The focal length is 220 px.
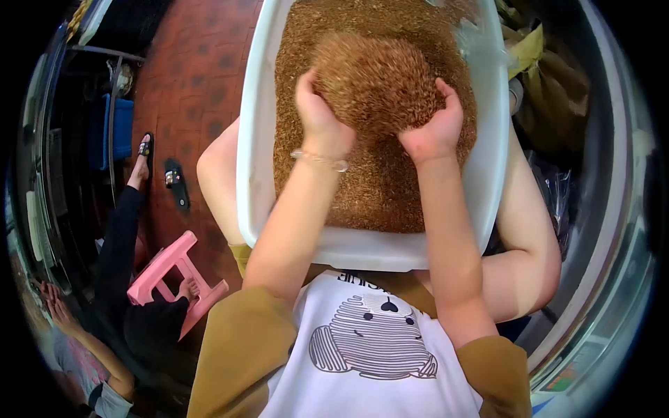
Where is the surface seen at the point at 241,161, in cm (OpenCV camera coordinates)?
(-12.8, -5.8, 27.6)

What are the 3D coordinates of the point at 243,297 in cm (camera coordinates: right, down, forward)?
(-10.5, 11.0, 21.7)

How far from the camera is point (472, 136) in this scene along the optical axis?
1.042 feet

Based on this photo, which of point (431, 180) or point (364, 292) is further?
point (364, 292)

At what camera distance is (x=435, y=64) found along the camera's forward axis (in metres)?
0.27

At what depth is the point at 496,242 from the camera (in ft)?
1.22

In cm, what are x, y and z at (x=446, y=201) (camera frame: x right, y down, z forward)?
(13.7, -0.1, 23.5)

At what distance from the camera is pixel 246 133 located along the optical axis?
0.27 meters

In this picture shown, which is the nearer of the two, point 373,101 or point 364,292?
point 373,101

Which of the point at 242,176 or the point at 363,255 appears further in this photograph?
the point at 363,255

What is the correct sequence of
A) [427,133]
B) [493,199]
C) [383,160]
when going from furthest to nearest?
[383,160]
[493,199]
[427,133]

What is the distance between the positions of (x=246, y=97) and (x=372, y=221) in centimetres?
28.9

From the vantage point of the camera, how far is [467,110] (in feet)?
0.99

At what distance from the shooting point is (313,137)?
0.757 ft

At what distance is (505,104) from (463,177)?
165 mm

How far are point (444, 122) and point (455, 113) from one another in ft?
0.06

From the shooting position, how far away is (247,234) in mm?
301

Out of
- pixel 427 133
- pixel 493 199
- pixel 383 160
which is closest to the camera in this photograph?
pixel 427 133

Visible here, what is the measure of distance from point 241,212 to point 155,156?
2.851 feet

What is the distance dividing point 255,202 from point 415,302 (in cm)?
33.2

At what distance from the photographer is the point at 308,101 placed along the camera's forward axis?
0.740ft

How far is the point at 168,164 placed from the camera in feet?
2.45

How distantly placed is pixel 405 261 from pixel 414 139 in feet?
0.58
